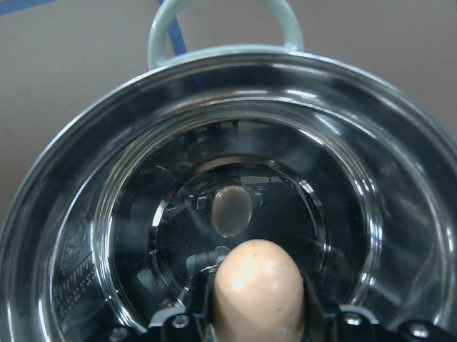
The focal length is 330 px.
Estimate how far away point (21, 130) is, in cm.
26.6
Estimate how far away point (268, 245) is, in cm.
15.7
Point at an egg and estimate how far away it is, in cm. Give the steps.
Position in the image: (258, 302)
Edge pixels: (213, 290), (303, 290)
Size in the image = 303 - 213 = 90 px
Physical size ≈ 3.9 cm
Depth = focal length * physical size / size in the image = 330 * 3.9 / 90 = 14.3 cm
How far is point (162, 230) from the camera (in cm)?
24.0
